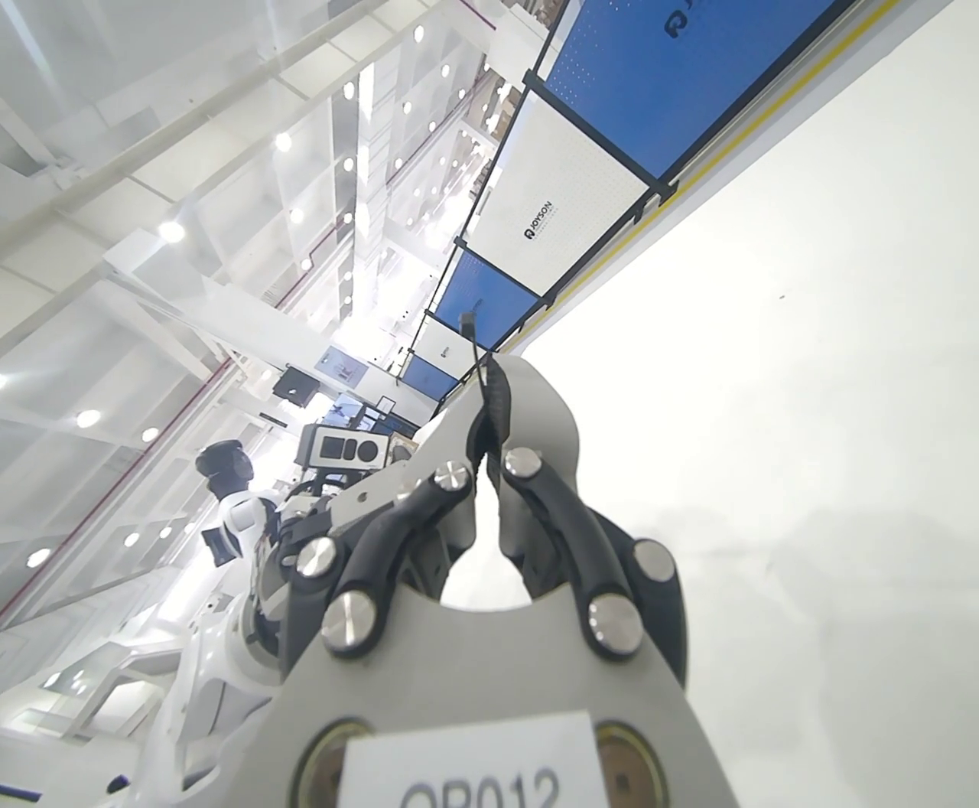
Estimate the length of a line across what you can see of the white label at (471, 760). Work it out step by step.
True size ≈ 3.2 cm
Edges: (344, 760), (598, 760)
Size in the image = 598 - 344 = 254 px
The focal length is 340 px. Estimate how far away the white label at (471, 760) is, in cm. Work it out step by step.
Depth = focal length · true size / size in the image = 340 · 3.2 / 254 = 4.3 cm
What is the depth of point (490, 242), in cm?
271.0
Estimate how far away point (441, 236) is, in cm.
556.2
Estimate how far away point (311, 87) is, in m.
3.30
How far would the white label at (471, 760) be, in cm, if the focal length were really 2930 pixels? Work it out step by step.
Depth = focal length · true size / size in the image = 2930 · 3.2 / 254 = 36.9 cm
